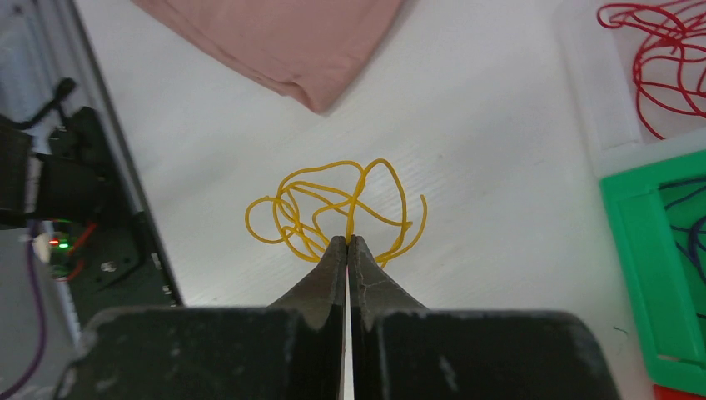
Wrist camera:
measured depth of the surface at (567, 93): 260 mm
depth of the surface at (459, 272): 267 mm
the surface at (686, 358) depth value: 188 mm
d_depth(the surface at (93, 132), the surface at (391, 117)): 87 mm
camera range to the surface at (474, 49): 284 mm
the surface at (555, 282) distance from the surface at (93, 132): 460 mm
